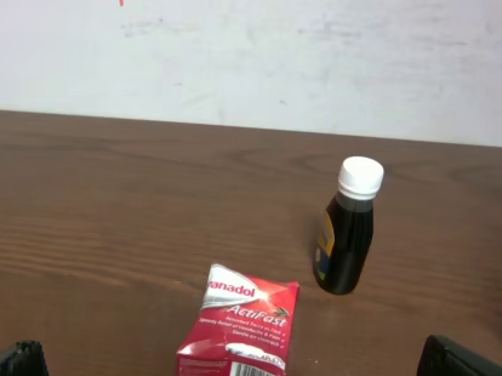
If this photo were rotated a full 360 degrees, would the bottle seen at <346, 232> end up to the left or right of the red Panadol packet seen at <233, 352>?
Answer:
right
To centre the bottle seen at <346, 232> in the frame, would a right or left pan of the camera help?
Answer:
right
